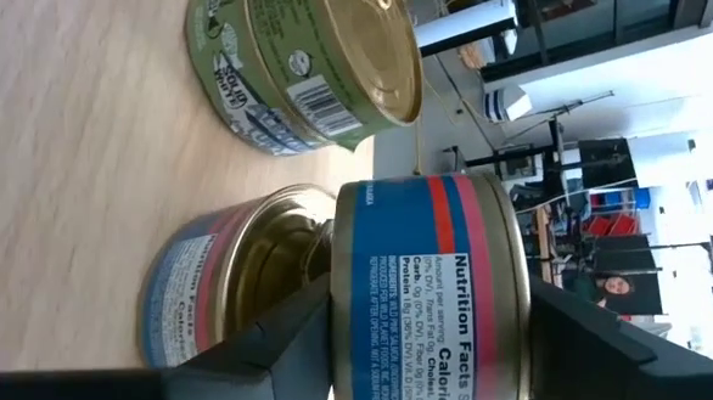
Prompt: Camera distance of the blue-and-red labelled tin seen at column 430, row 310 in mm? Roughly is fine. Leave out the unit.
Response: 85

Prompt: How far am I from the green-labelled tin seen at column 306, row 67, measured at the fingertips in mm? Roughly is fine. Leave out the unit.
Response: 87

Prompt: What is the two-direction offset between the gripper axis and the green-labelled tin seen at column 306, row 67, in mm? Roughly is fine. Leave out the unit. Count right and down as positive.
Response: (-41, -57)

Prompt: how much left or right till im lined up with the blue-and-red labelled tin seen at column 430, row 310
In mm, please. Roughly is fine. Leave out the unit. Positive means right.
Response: -2

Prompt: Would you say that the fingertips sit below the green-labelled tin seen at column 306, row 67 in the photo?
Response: yes

